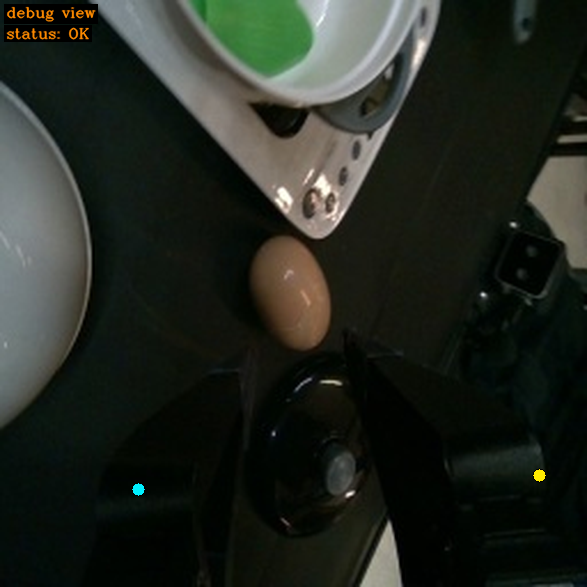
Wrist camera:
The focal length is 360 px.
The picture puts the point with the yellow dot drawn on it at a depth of 72 mm.
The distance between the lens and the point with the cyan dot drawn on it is 69 mm.
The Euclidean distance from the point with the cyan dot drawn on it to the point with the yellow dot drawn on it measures 80 mm.
